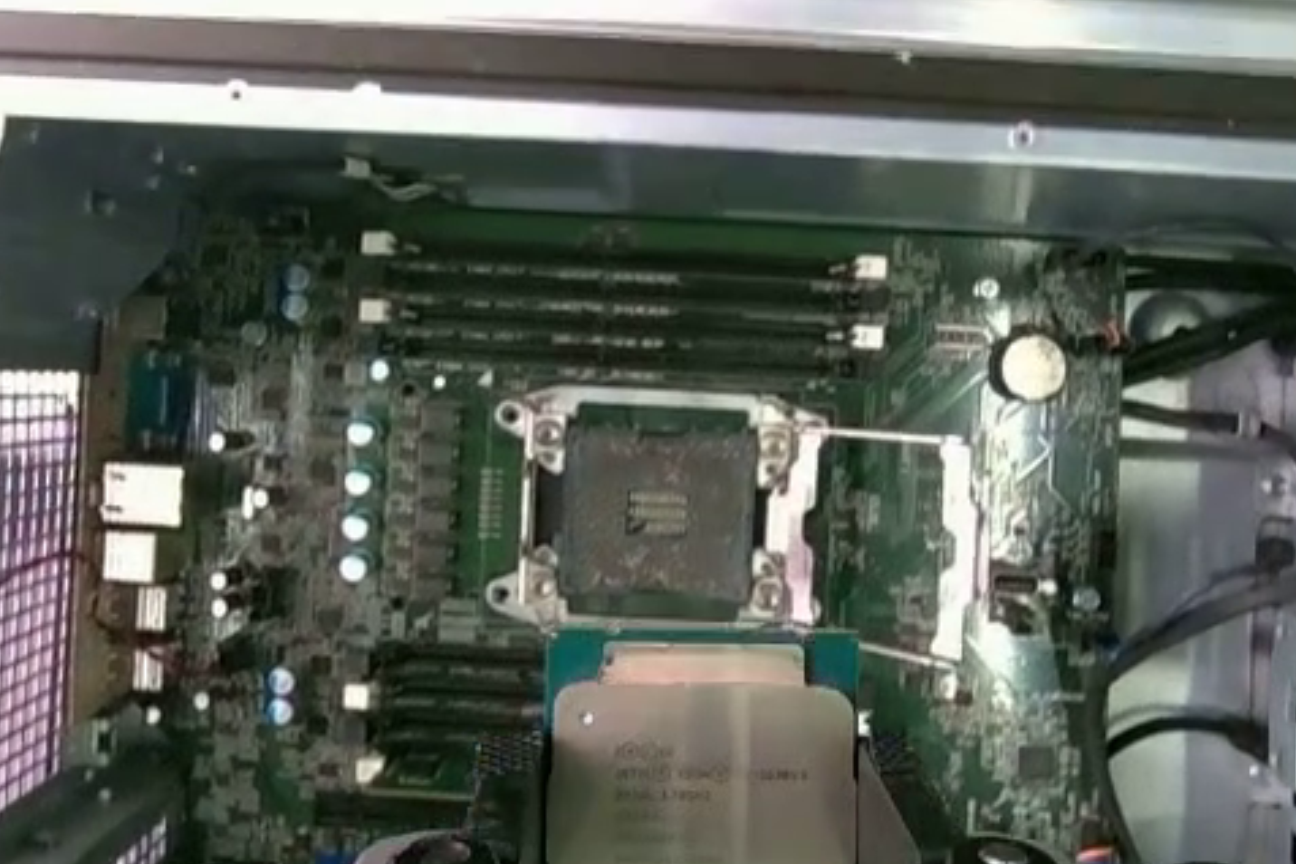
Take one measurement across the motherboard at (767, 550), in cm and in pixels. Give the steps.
Real size ≈ 28.5 cm
Edge pixels: (189, 532), (1109, 562)
Size in the image = √((1109 − 189)² + (562 − 532)²) = 920 px
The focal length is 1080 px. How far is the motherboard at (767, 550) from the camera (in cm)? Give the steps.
Depth = focal length × real size / size in the image = 1080 × 28.5 / 920 = 33.5 cm
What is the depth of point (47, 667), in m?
0.289
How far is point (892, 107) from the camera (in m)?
0.188
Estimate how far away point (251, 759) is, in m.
0.335
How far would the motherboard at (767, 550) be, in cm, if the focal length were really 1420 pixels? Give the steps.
Depth = focal length × real size / size in the image = 1420 × 28.5 / 920 = 44.0 cm
